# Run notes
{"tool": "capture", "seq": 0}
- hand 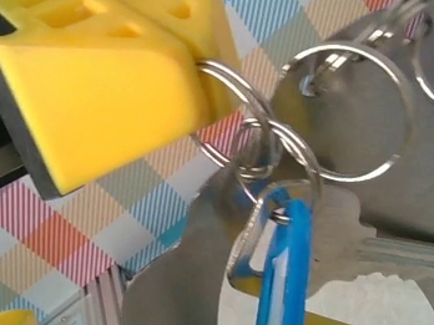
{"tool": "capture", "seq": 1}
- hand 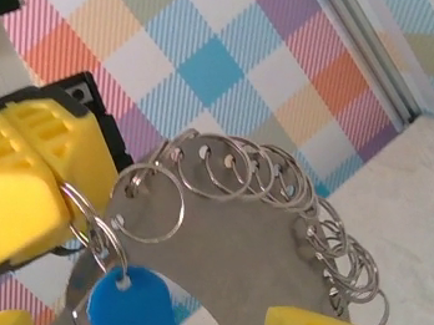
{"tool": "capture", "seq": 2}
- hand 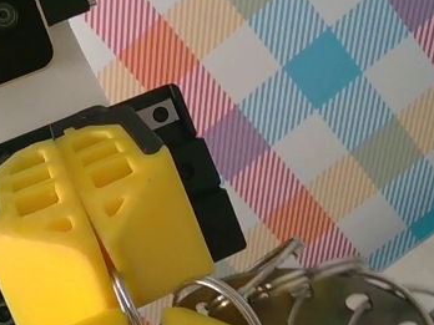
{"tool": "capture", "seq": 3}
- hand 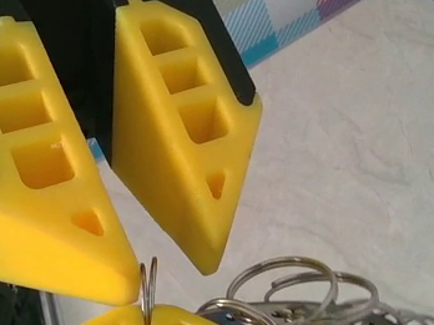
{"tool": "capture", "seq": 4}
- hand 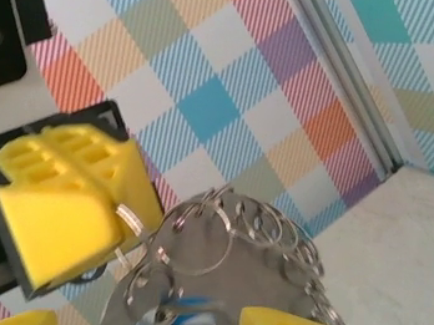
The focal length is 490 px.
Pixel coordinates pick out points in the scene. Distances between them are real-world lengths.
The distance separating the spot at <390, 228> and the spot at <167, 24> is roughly 19.3 inches.
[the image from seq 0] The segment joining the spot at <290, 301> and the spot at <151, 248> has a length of 34.0 inches.
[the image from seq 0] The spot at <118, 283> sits 33.6 inches from the camera.
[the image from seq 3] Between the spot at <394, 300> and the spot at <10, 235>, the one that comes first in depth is the spot at <10, 235>.
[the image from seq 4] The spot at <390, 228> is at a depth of 33.3 inches.
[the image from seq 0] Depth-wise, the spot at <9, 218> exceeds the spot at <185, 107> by 27.6 inches.
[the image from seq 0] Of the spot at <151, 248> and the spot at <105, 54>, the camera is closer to the spot at <105, 54>.
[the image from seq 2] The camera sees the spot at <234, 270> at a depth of 33.0 inches.
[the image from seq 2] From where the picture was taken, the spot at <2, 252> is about 4.1 inches away.
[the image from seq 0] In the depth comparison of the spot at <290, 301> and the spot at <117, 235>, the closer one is the spot at <290, 301>.
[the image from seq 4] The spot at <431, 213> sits 32.8 inches from the camera.
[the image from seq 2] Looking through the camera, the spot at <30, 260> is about 4.0 inches away.
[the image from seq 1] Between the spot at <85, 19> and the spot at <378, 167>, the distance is 21.4 inches.
